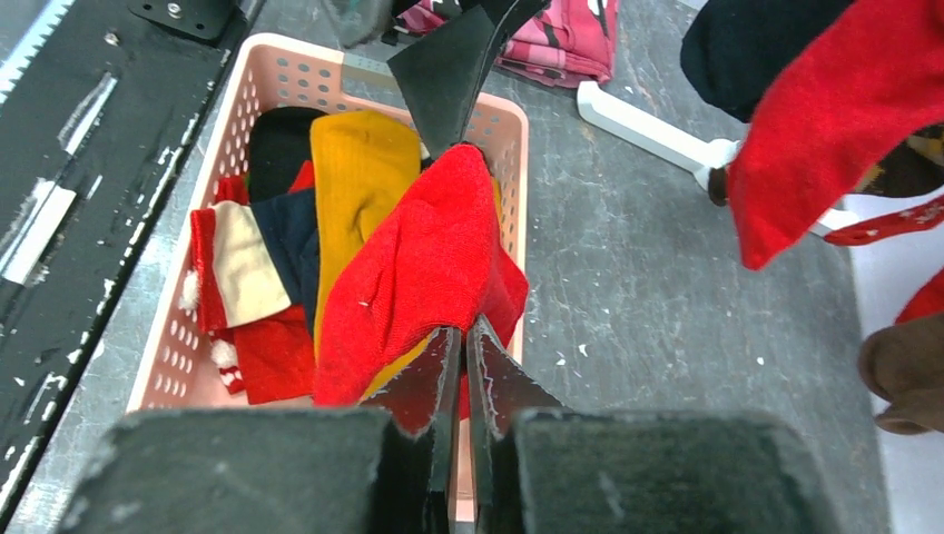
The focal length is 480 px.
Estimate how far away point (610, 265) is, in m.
0.460
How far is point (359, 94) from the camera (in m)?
0.372
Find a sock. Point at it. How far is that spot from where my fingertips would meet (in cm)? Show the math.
Where the fingertips would meet: pixel (464, 322), depth ≈ 15.0 cm
Sock: pixel (841, 110), depth ≈ 20.3 cm
Forward = object depth - fingertip depth = 20.3 - 15.0 = 5.3 cm
Right of the fingertips ≈ 16.0 cm
Down from the fingertips ≈ -8.4 cm
Straight-line distance = sqrt(forward^2 + right^2 + down^2) = sqrt(5.3^2 + 16.0^2 + (-8.4)^2) = 18.8 cm
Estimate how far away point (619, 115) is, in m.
0.504
